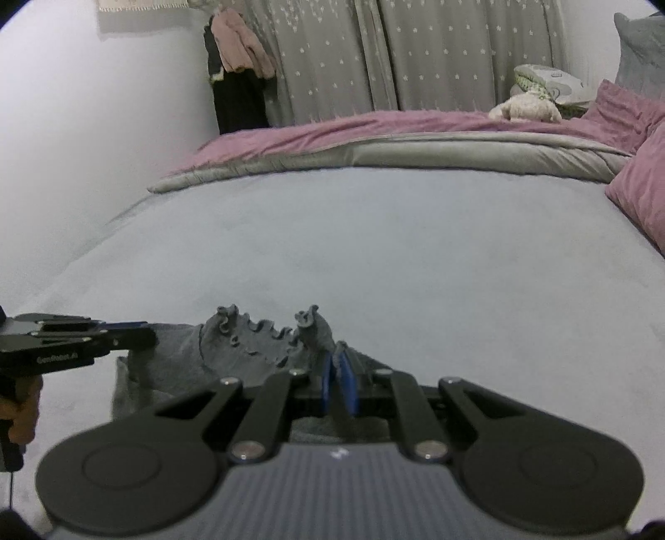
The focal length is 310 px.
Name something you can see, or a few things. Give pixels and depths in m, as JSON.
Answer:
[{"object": "curtains", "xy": [415, 54], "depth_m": 1.553}]

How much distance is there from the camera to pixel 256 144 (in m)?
0.952

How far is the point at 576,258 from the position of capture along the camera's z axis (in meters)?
0.332

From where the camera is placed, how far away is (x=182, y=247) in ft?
1.948

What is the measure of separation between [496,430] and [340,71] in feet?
7.516

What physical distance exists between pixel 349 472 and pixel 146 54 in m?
2.460

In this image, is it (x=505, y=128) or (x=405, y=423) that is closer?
(x=405, y=423)

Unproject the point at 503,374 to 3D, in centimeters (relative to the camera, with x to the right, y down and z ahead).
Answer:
(14.4, 7.7, 23.6)

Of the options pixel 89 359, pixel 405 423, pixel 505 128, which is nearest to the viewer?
pixel 405 423

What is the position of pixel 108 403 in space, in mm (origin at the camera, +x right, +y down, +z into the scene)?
(-278, 142, 277)

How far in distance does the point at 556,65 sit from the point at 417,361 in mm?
2269

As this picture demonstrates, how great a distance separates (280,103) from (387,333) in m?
2.389

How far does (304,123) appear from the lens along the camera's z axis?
210.8cm

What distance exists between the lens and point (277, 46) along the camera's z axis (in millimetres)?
1783

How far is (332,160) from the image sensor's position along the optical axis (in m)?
0.809

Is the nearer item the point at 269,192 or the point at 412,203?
the point at 412,203

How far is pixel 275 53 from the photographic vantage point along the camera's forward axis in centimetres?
182.7

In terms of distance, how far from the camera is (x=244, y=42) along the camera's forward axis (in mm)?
1688
